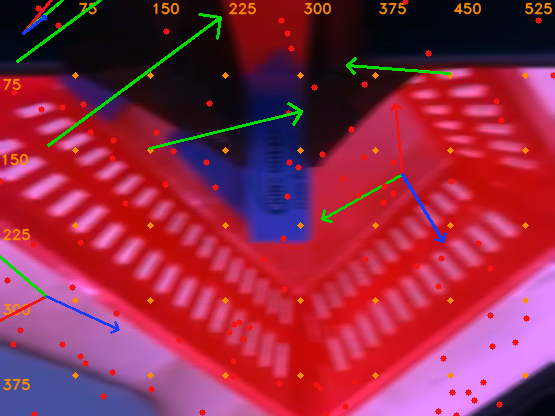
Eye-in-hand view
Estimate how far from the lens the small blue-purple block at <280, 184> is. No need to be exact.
11 cm

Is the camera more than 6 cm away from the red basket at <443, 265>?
yes

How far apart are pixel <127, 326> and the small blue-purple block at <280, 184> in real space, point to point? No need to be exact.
12 cm

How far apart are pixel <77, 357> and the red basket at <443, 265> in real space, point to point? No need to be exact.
17 cm

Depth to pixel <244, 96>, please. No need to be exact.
10 cm

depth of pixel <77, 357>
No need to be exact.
18 cm

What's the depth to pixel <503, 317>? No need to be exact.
18 cm

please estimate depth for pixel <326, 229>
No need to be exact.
16 cm

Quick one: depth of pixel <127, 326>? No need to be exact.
18 cm

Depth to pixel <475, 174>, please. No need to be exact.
13 cm

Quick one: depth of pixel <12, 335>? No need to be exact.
18 cm

